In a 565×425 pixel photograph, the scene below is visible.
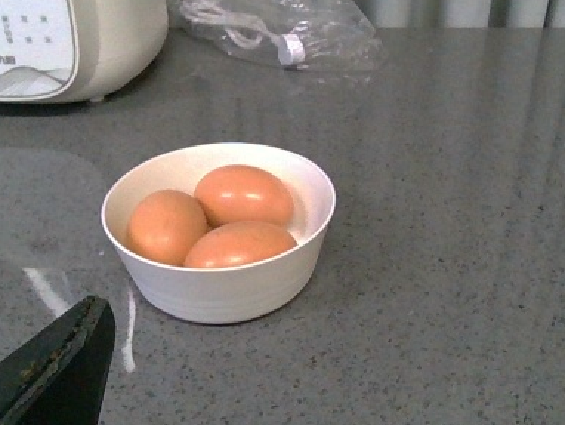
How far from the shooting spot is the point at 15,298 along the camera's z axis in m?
0.311

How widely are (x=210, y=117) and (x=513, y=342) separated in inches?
12.24

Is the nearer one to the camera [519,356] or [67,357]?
[67,357]

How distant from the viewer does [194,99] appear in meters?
0.530

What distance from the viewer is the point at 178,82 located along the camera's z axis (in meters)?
0.567

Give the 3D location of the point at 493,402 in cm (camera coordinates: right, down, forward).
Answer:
(8.9, 7.9, 24.9)

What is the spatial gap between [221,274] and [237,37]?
42.6cm

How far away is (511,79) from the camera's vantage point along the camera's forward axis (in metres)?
0.556

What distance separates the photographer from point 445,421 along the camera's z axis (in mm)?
242

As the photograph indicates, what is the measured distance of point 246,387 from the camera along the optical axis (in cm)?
26.0

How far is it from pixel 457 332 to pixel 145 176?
18.1 cm

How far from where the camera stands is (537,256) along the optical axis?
1.079ft

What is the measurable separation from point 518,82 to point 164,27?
347mm

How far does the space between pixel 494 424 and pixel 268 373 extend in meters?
0.097

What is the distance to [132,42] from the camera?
0.495m

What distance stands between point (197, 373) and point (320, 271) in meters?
0.090

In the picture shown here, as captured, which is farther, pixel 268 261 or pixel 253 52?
pixel 253 52

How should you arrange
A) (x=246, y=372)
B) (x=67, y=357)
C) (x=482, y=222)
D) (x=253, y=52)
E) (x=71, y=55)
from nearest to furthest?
(x=67, y=357) < (x=246, y=372) < (x=482, y=222) < (x=71, y=55) < (x=253, y=52)

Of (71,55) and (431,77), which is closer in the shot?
(71,55)

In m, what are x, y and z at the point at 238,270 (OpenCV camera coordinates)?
(-0.019, 0.024, 0.254)

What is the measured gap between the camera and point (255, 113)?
50.3 centimetres

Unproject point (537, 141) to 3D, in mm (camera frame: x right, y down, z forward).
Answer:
(196, -55, 444)

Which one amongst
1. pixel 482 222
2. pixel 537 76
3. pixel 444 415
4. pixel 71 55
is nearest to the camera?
pixel 444 415
